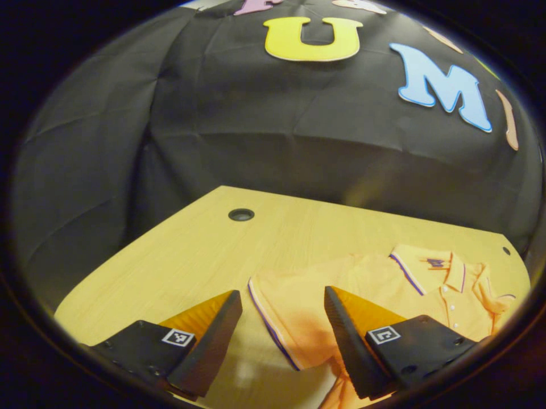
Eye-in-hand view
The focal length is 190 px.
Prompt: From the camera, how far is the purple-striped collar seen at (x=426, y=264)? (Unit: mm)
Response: 217 mm

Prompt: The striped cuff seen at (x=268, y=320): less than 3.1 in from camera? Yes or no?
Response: no

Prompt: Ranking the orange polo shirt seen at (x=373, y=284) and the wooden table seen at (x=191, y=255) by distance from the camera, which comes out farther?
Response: the wooden table

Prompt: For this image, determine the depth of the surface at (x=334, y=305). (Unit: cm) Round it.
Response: 11 cm

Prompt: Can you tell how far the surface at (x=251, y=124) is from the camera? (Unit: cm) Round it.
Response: 50 cm

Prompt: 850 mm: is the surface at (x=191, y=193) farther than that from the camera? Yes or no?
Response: no

